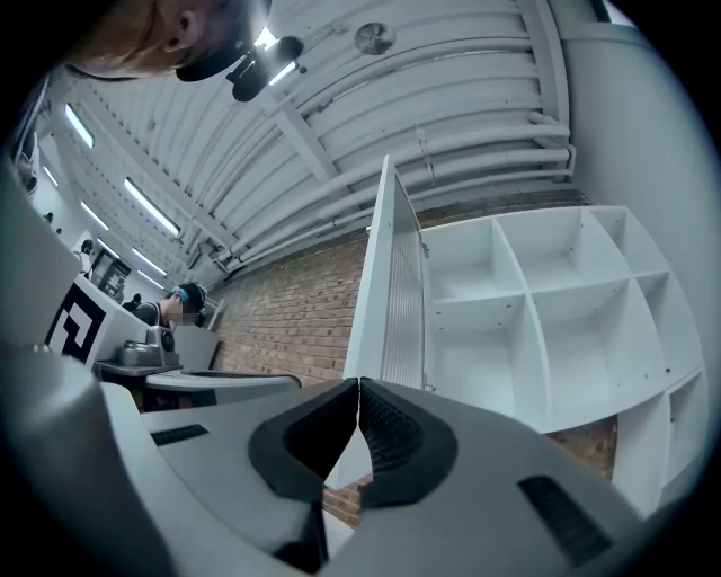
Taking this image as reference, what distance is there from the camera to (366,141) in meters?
1.077

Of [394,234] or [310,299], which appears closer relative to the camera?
[394,234]

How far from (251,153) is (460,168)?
5.753 ft

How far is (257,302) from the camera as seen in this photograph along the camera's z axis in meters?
1.588

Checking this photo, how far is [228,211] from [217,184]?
0.407m

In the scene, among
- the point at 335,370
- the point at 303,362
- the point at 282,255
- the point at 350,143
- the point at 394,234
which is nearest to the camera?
the point at 394,234

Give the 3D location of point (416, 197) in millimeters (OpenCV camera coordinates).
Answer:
(379, -667, 1065)

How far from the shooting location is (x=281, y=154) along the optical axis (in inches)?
47.28

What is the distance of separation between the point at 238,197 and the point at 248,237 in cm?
56.6

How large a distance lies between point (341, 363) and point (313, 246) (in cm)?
121.2

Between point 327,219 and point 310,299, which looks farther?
point 327,219

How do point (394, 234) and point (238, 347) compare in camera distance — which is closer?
point (394, 234)

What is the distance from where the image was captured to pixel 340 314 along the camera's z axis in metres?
0.987

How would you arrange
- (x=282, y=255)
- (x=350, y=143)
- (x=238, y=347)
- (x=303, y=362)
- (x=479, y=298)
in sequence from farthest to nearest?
(x=282, y=255), (x=238, y=347), (x=350, y=143), (x=303, y=362), (x=479, y=298)

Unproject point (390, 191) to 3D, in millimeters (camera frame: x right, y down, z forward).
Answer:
(57, -203, 305)

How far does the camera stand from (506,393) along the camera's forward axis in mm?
395

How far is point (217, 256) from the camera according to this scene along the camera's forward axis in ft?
6.894

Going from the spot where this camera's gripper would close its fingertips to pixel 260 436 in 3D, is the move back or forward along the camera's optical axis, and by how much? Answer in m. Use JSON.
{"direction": "back", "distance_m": 0.061}

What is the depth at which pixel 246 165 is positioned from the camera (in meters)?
1.261

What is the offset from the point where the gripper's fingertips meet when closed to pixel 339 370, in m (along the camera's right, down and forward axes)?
(-0.103, 0.329, 0.695)

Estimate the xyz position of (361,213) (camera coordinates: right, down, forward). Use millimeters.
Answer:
(-5, -619, 1246)

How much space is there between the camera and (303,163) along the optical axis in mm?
1270

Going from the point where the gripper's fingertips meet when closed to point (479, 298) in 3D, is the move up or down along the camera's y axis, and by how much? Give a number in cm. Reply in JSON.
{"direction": "up", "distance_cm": 4.1}

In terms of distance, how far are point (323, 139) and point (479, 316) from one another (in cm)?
160.9

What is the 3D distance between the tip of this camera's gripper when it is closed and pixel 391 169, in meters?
0.461

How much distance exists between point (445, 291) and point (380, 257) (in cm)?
59.3

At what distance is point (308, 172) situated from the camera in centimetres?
134.4
